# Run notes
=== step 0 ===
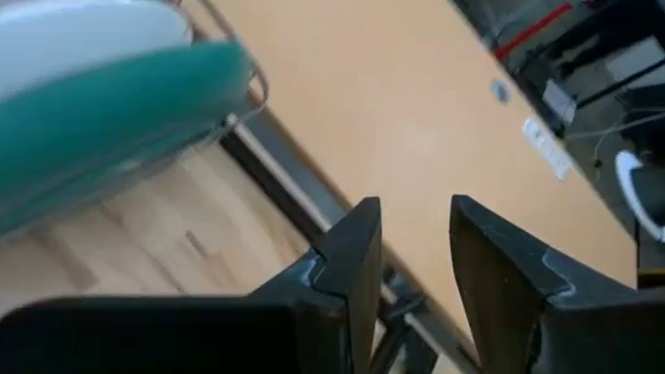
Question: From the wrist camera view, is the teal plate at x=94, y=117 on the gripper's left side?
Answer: yes

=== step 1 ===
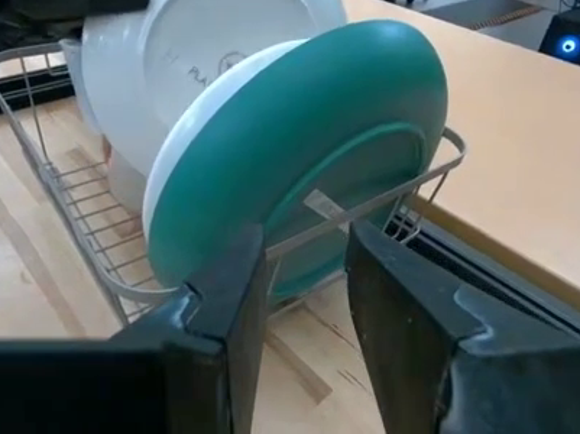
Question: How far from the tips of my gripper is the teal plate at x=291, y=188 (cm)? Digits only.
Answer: 15.1

